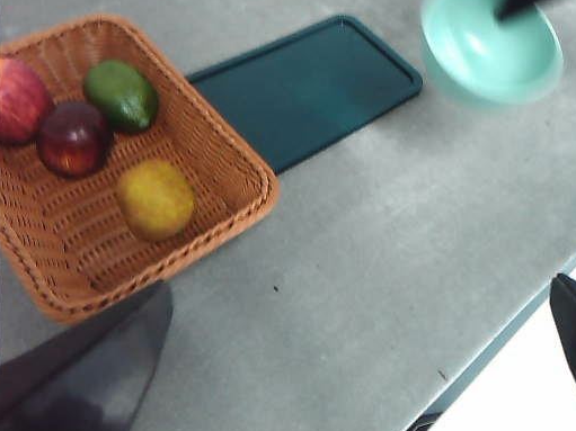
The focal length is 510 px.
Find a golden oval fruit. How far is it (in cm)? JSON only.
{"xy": [156, 197], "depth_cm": 41.9}
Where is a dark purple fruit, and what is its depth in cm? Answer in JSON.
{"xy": [72, 137], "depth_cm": 43.3}
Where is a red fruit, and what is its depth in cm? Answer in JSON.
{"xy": [17, 99], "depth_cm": 43.8}
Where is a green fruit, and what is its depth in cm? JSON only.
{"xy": [120, 95], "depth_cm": 47.2}
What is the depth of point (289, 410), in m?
0.392
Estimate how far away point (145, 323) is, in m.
0.108
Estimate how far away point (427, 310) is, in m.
0.459
